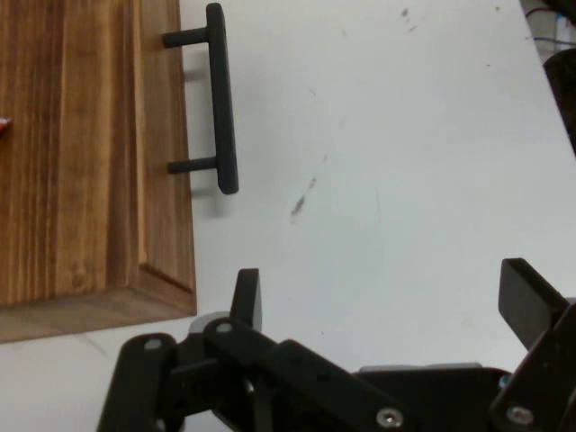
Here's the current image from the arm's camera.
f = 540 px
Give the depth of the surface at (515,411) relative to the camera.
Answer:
Depth: 9.3 cm.
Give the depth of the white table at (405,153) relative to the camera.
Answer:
Depth: 48.6 cm.
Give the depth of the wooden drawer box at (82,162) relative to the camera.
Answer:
Depth: 37.4 cm.
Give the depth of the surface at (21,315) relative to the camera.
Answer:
Depth: 38.2 cm.
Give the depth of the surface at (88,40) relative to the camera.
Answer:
Depth: 40.7 cm.
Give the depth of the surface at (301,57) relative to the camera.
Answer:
Depth: 53.6 cm.
